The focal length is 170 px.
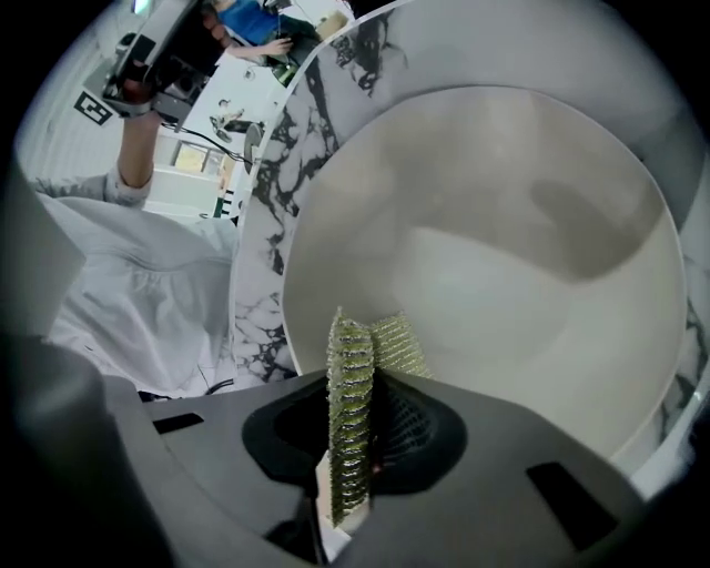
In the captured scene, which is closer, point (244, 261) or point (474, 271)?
point (244, 261)

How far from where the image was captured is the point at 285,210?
0.135 metres

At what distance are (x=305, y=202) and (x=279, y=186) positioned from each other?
28 mm

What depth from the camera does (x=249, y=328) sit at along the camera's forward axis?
0.145 metres

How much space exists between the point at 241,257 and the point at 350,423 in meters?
0.142

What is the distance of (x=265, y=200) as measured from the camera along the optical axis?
11.8 cm

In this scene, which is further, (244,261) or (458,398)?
(244,261)

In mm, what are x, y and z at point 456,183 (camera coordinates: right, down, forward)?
(100, -106, 144)

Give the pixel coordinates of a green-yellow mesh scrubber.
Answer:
(350,423)

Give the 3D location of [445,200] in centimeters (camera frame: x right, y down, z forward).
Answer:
(8.9, -9.0, 15.3)

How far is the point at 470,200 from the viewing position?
0.142 metres

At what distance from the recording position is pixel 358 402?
86 millimetres

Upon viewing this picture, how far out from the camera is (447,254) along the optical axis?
0.518 feet

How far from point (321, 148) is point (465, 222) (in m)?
0.159

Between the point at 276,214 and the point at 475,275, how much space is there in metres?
0.193

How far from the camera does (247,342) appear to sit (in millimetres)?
147

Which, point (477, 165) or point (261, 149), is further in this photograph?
point (477, 165)

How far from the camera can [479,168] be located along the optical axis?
128 millimetres
